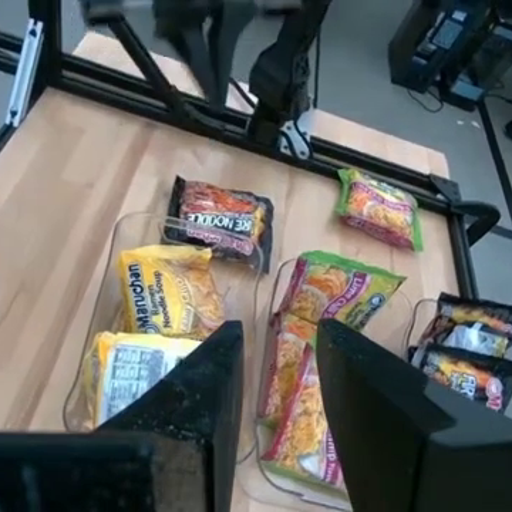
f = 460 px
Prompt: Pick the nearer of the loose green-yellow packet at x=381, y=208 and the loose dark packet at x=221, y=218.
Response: The loose dark packet

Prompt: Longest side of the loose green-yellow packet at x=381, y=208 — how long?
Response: About 147 millimetres

